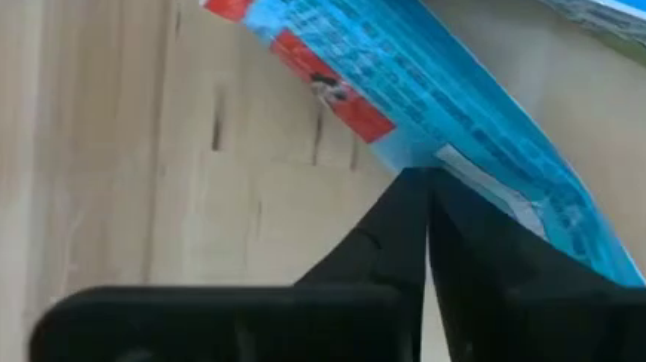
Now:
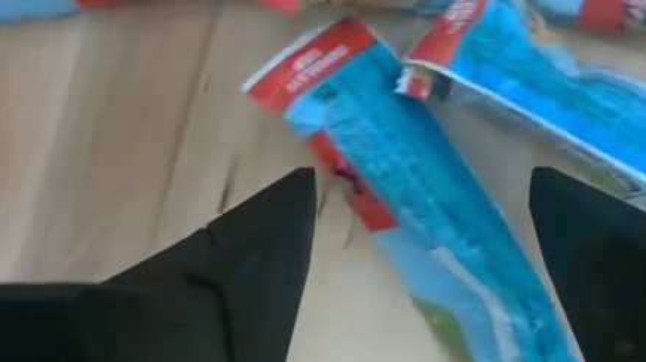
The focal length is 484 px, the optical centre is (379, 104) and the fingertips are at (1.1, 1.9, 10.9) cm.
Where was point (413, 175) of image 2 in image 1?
[401, 68]
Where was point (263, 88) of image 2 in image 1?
out of view
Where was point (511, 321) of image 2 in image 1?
[541, 220]
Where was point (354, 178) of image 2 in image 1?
[334, 82]
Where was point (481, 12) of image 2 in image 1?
out of view
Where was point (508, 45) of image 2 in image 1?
out of view
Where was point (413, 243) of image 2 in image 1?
[415, 147]
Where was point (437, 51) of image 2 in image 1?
out of view
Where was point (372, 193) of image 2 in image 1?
[357, 96]
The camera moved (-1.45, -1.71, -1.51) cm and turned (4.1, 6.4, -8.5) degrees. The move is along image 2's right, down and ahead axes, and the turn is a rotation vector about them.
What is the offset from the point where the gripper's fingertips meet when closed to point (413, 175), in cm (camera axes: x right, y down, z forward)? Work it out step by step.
Same point in image 1: (401, 68)
Lens distortion: small
With the camera's turn undone = (401, 68) rotated by (-4.1, -6.4, 8.5) degrees = (350, 102)
Parallax in y = 102 - 175 = -73 px
Pixels from centre = 102 - 104 = -2 px
Depth = (focal length × move down - pixels from centre × move ahead) / parallax = (484 × (-1.71) - (-2) × (-1.51)) / (-73) = (-827.64 - 3.02) / (-73) = -830.66 / (-73) = 11.4 cm
Right of the camera = (x - centre x) × depth / focal length = (413 - 379) × 11.4 / 484 = 0.8 cm
Down from the camera = (y - centre y) × depth / focal length = (175 - 104) × 11.4 / 484 = 1.7 cm
Offset = (right, down, depth) - fingertips = (0.8, 1.7, 11.4) - (1.1, 1.9, 10.9) = (-0.3, -0.2, 0.5) cm
Between the fingers? maybe
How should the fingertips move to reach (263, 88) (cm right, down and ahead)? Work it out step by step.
Same point in image 1: out of view, so can't triangulate
Depth ≈ 11.6 cm
Right of the camera = (x - centre x) × depth / focal length = (263 - 379) × 11.6 / 484 = -2.8 cm
Down from the camera = (y - centre y) × depth / focal length = (88 - 104) × 11.6 / 484 = -0.4 cm
Offset = (right, down, depth) - fingertips = (-2.8, -0.4, 11.6) - (1.1, 1.9, 10.9) = (-3.9, -2.3, 0.7) cm
Between the fingers? no
